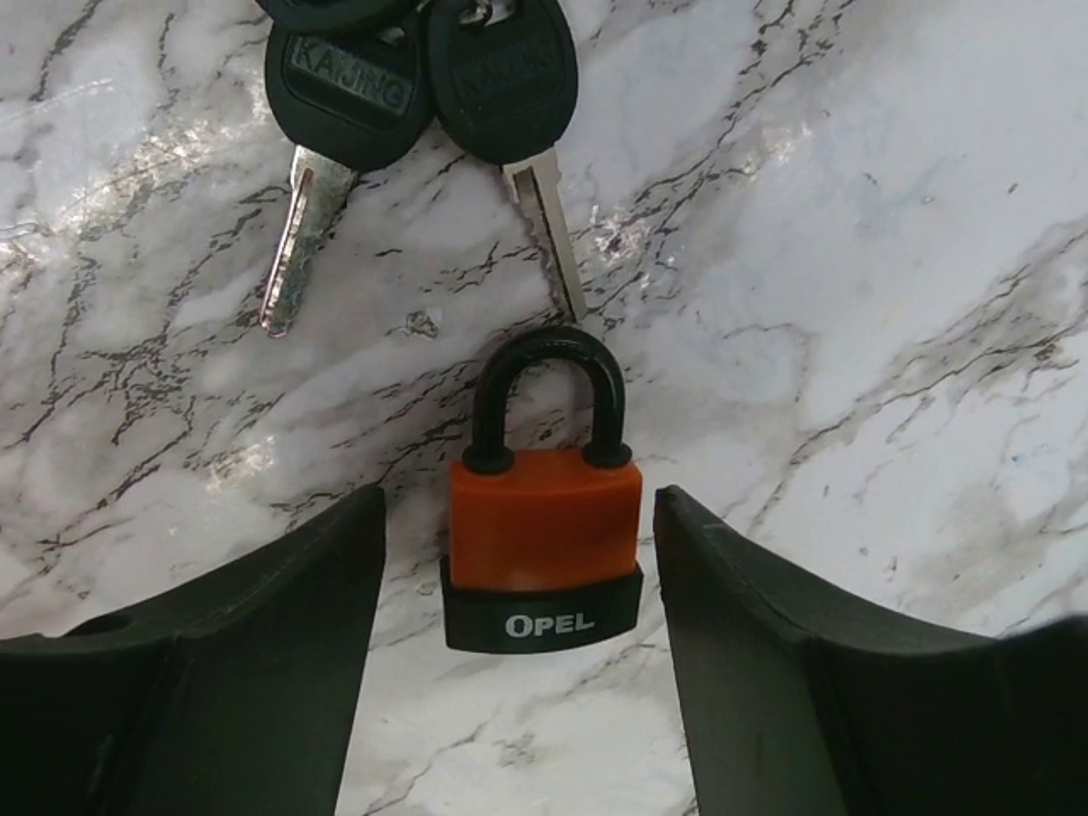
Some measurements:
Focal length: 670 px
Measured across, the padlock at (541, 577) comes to 4 centimetres.
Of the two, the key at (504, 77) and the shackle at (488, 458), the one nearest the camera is the key.
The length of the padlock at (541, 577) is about 7 centimetres.
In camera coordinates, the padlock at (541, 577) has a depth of 14 centimetres.
